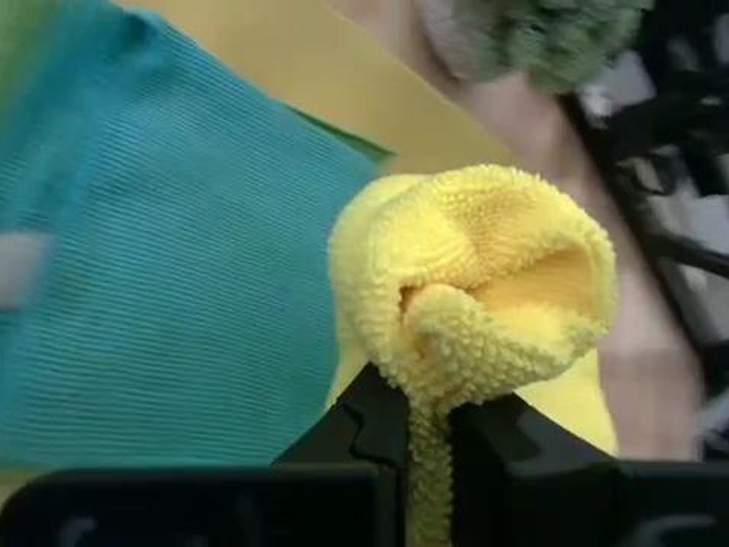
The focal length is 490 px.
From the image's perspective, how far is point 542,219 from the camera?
89 mm

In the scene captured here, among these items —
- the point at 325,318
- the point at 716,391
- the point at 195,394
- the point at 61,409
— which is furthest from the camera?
the point at 716,391

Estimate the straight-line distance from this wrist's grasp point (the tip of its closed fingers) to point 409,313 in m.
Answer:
0.03

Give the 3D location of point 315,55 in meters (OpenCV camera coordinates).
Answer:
(-0.028, -0.122, 0.276)

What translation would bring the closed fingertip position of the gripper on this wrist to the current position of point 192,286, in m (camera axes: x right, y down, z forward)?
(-0.072, -0.016, 0.065)

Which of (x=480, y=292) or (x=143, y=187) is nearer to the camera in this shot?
(x=480, y=292)

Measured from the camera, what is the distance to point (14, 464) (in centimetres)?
14.8

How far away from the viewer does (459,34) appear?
1.040ft

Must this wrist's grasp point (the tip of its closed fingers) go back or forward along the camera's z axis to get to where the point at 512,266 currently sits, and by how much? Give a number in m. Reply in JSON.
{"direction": "back", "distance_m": 0.019}

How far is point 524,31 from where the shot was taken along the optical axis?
0.28 meters

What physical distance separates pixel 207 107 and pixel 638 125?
1.561 feet

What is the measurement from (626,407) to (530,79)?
0.34m

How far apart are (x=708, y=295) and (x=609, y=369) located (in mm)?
338

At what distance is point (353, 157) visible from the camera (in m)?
0.24

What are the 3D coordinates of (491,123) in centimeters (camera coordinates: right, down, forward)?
(10.4, -12.3, 40.3)

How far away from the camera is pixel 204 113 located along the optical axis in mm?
185

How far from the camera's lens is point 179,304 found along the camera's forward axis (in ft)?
0.56

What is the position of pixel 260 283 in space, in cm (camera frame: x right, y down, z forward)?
(-4.0, 0.4, 19.2)

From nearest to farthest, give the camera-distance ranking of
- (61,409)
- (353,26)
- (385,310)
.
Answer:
(385,310), (61,409), (353,26)

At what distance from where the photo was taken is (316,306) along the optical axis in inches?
8.19

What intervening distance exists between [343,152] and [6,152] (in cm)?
13.2

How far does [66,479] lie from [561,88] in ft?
1.16

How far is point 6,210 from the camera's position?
147mm

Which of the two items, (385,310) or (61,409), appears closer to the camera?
(385,310)

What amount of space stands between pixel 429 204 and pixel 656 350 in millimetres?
598

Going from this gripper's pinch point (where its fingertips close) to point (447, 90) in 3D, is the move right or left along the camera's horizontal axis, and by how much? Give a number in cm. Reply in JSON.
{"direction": "right", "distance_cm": 5.0}

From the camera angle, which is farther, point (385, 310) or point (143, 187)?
point (143, 187)
